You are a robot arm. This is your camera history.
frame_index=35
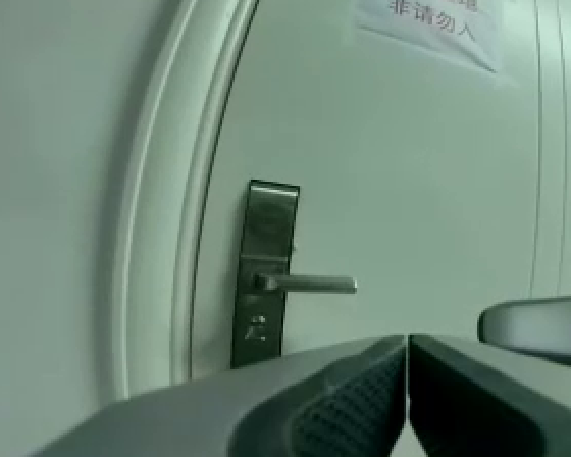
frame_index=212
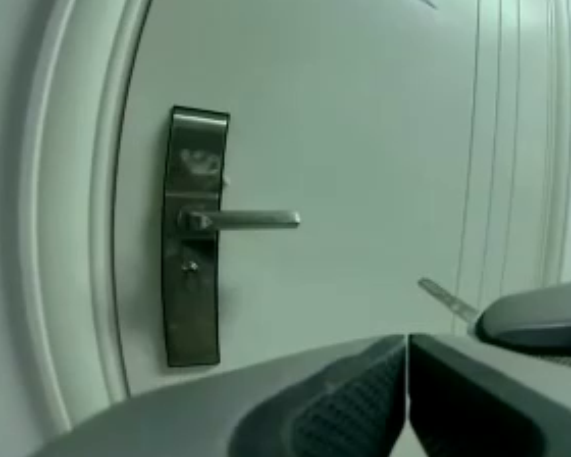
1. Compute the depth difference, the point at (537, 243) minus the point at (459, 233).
That's about 8.2 centimeters.
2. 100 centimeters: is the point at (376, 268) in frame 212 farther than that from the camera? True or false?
False
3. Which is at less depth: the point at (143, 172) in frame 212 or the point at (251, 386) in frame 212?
The point at (251, 386) in frame 212 is nearer the lens.
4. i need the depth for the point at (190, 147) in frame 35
Approximately 45.0 centimeters.
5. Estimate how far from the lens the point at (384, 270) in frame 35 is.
45.1 centimeters or so.
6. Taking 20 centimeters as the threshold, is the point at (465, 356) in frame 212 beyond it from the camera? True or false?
False
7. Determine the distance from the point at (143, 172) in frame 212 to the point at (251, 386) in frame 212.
Roughly 36.1 centimeters.
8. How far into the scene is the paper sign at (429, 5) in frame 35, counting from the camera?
The paper sign at (429, 5) in frame 35 sits about 43.5 centimeters away.
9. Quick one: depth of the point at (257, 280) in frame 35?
I'd say 39.6 centimeters.
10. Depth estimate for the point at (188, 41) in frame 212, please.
Maybe 36.8 centimeters.
